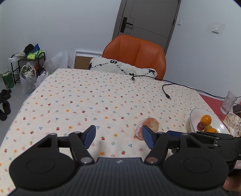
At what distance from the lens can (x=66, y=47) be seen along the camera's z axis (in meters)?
1.373

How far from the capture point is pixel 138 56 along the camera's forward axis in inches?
32.22

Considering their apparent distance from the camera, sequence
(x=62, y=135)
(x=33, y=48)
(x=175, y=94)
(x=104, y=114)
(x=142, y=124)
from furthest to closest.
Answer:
(x=33, y=48) > (x=175, y=94) > (x=104, y=114) > (x=142, y=124) > (x=62, y=135)

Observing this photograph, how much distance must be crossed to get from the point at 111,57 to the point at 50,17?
1.303 m

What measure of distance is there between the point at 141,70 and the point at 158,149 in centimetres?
73.3

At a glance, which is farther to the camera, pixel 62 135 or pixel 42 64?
pixel 42 64

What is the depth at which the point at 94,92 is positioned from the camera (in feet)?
1.034

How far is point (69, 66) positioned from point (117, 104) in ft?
4.396

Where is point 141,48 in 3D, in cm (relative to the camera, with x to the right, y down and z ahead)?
(17.2, -40.7, 79.4)

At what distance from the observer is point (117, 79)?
419 millimetres

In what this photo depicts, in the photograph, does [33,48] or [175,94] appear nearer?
[175,94]

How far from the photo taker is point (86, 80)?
0.362m

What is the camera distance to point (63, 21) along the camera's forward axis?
44.42 inches

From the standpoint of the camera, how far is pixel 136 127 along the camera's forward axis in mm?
221

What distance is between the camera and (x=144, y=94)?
371 mm

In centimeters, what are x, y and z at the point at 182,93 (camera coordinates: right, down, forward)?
(29.4, -3.6, 46.7)

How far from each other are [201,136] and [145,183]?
17.7 centimetres
